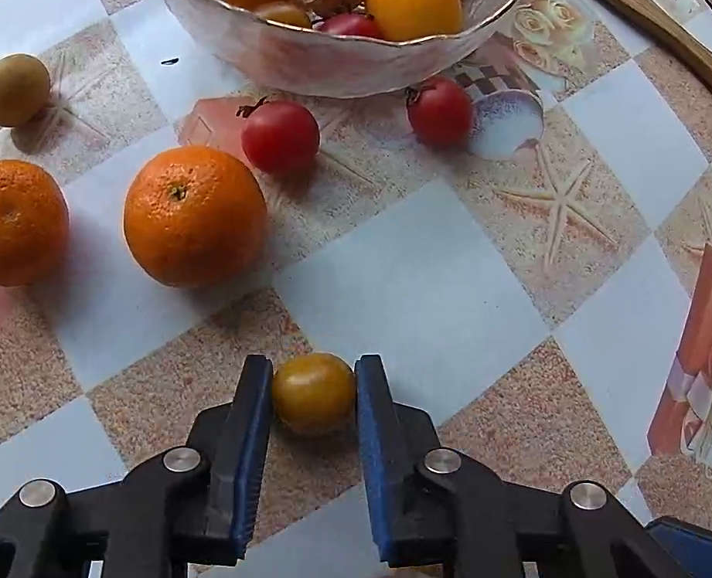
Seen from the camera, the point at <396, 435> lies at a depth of 9.1 cm.
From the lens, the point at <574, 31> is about 17.9 cm away.
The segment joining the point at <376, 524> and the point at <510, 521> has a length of 2.4 cm.
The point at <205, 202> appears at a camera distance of 10.7 cm.
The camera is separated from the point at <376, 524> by 7.8 cm.
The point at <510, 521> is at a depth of 6.8 cm.
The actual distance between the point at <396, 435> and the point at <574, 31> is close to 19.3 cm.
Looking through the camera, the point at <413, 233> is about 14.7 cm away.
